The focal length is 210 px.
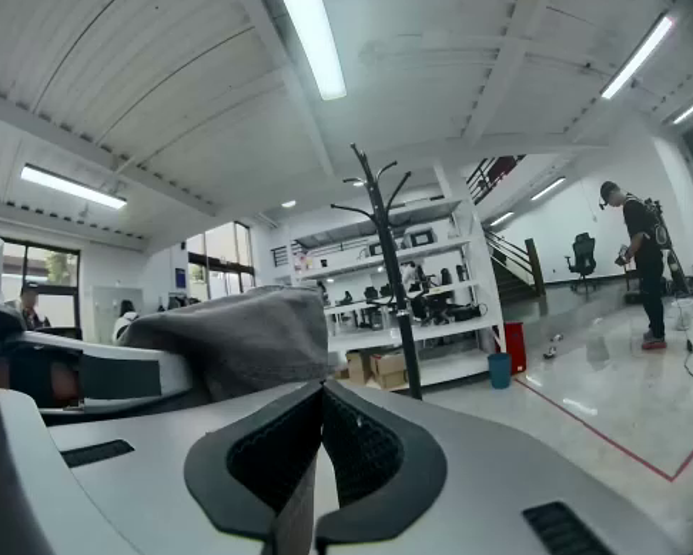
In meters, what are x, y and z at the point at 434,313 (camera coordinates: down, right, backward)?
(0.365, 0.911, -2.164)

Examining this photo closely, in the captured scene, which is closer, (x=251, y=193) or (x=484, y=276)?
(x=484, y=276)

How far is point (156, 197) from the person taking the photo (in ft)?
6.667

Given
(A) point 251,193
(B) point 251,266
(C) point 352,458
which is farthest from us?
(B) point 251,266

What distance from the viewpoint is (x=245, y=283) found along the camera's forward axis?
5.154 m

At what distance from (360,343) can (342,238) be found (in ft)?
3.901

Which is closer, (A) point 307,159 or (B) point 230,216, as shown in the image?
(A) point 307,159

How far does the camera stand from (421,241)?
6.407ft

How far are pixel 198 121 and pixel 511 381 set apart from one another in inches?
138.34

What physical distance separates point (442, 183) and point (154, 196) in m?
3.563

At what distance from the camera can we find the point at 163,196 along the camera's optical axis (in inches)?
74.20

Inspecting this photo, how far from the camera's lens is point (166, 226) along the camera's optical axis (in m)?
2.729

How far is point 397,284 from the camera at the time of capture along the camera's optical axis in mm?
822

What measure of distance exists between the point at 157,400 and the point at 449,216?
2.713 meters

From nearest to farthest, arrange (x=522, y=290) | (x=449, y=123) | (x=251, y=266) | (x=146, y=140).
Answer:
(x=146, y=140) < (x=449, y=123) < (x=522, y=290) < (x=251, y=266)

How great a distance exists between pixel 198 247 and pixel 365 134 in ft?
13.706

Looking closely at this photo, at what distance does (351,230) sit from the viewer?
2229mm

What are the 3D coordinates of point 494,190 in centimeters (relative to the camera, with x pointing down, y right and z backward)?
(-204.2, 353.0, -447.2)

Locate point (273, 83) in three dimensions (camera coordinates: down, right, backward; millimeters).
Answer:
(-1487, -517, -1250)

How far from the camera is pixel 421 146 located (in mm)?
2427

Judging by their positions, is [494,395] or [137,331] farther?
[494,395]

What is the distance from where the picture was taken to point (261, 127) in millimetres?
1652

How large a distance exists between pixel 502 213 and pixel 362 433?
6260 mm
